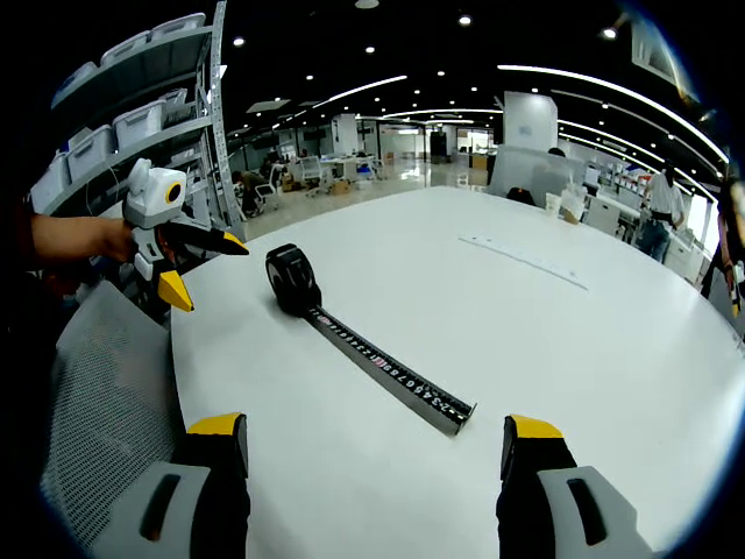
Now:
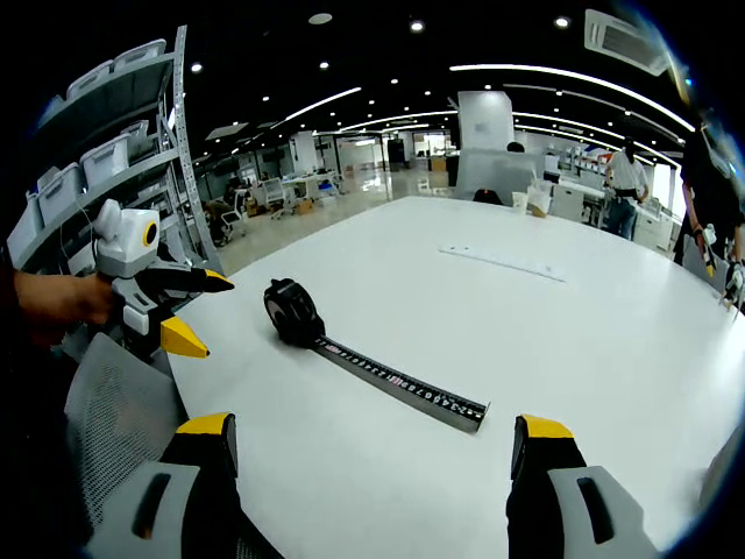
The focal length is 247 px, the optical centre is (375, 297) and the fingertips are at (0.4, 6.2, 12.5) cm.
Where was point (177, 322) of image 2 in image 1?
[174, 275]
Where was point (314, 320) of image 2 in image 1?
[311, 289]
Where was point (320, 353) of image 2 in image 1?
[312, 324]
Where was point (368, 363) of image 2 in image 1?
[355, 340]
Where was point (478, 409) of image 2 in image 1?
[462, 409]
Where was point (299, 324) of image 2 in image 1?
[294, 290]
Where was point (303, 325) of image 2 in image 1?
[298, 292]
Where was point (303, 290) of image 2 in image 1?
[303, 256]
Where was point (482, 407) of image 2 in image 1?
[467, 407]
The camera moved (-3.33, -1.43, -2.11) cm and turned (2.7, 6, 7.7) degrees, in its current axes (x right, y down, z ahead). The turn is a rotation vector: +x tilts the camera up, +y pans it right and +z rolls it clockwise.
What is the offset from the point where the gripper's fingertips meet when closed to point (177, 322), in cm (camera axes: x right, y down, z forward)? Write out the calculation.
In image 1: (174, 275)
Lens distortion: too large to triangulate
Depth by eye ≈ 15.5 cm
Right of the camera ≈ -16.4 cm
Down from the camera ≈ 2.0 cm
Offset = (right, down, depth) - fingertips = (-16.4, 2.0, 15.5) - (0.4, 6.2, 12.5) = (-16.8, -4.2, 3.0) cm
Between the fingers? no
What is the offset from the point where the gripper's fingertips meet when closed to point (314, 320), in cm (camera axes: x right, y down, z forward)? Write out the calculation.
In image 1: (311, 289)
Lens distortion: small
Without the rotation = (311, 289) rotated by (-2.7, -6, -7.7) degrees = (283, 311)
Parallax in x = 283 - 314 = -31 px
Pixels from centre = 283 - 375 = -92 px
Depth = (focal length · move right - pixels from centre · move ahead) / parallax = (247 · (-3.33) - (-92) · (-2.11)) / (-31) = (-822.51 - 194.12) / (-31) = -1016.63 / (-31) = 32.8 cm
Right of the camera ≈ -8.3 cm
Down from the camera ≈ 3.2 cm
Offset = (right, down, depth) - fingertips = (-8.3, 3.2, 32.8) - (0.4, 6.2, 12.5) = (-8.7, -3.0, 20.3) cm
Between the fingers? no
